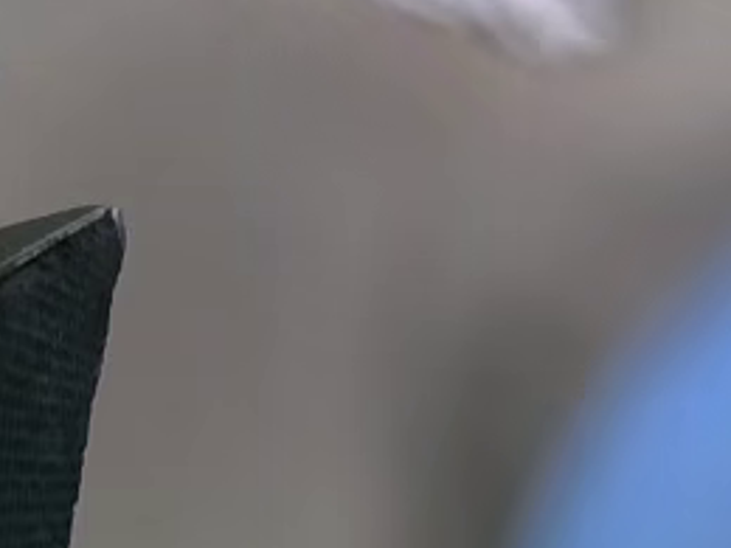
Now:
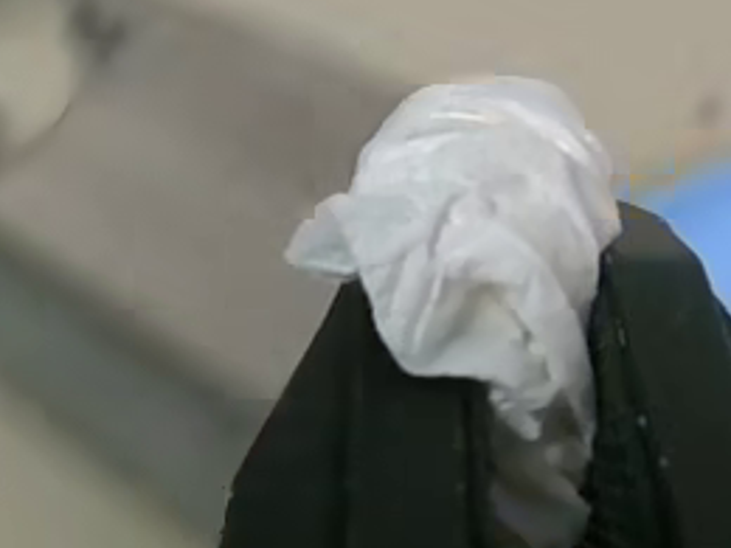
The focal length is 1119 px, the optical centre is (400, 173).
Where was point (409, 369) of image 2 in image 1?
moved
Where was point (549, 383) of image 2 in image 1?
moved
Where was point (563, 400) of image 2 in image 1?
moved
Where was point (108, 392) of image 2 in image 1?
out of view
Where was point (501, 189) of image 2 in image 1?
moved
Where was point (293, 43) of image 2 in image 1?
out of view
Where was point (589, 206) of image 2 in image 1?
moved
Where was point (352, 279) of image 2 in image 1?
on the gripper
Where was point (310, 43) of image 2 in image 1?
out of view
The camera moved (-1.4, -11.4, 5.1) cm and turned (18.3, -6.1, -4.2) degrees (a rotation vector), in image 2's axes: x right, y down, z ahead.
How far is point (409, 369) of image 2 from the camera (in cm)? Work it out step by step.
In image 1: it moved, so can't triangulate
Depth ≈ 6.7 cm
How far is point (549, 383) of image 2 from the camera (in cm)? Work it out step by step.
In image 1: it moved, so can't triangulate
Depth ≈ 6.9 cm
